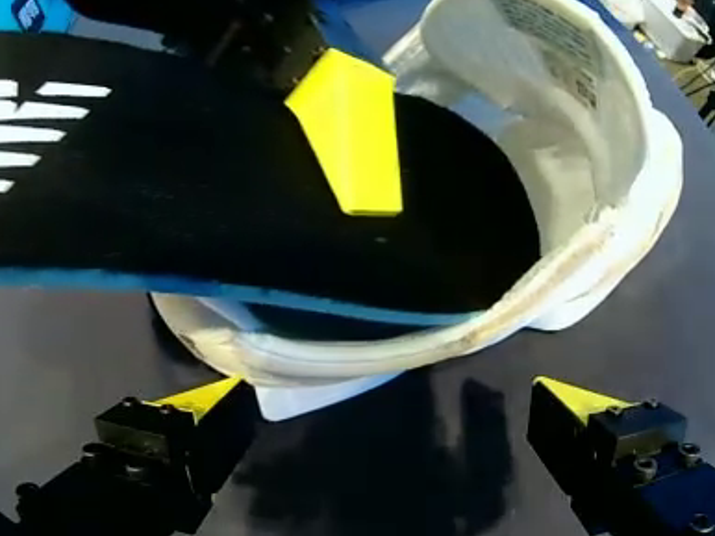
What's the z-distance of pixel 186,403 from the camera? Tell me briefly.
Estimated at 83mm.
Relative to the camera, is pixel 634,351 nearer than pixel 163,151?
Nope
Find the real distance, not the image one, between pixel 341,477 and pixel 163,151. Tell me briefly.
It comes to 161mm.
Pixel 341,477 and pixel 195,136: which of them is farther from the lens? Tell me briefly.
That's pixel 341,477.
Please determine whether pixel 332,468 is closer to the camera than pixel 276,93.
Nope
